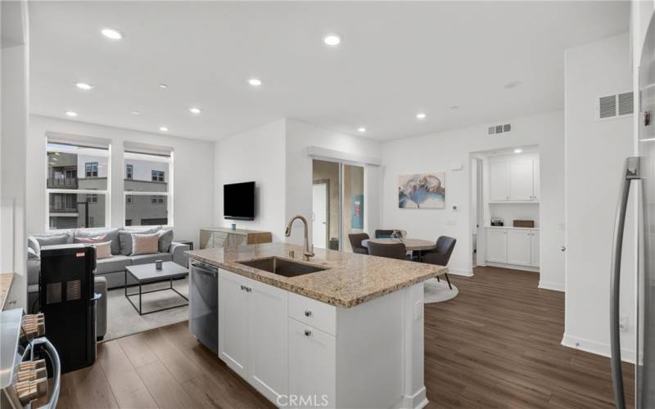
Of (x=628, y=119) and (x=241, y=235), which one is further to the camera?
(x=241, y=235)

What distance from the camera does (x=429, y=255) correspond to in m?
4.65

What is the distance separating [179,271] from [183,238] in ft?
9.12

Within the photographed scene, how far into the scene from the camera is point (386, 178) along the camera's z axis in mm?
7094

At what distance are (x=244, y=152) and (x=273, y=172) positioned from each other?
1.15 metres

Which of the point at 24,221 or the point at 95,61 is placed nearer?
the point at 24,221

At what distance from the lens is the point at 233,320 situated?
2346 mm

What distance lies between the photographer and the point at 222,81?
369 cm

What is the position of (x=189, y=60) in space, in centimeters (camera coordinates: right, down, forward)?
(-140, -146, 315)

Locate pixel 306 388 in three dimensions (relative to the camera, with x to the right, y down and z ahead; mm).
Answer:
(-114, 1001, 1692)

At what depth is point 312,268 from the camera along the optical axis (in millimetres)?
2412

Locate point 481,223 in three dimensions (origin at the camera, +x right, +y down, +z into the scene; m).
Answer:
(3.44, 0.43, 6.93)

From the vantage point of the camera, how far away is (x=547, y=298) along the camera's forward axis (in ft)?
14.3

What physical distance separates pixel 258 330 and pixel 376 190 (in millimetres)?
5329

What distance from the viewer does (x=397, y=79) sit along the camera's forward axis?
364 cm

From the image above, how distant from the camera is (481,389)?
2.22 m

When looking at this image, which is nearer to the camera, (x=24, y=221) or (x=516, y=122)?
(x=24, y=221)

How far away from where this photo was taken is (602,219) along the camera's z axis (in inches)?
106

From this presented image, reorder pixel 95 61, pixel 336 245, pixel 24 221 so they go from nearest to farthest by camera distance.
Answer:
pixel 24 221 < pixel 95 61 < pixel 336 245

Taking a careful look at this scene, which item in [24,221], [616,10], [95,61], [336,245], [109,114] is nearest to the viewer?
[24,221]

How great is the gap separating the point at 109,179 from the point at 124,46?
3.75 m

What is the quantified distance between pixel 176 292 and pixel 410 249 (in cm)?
338

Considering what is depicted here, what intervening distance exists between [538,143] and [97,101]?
665cm
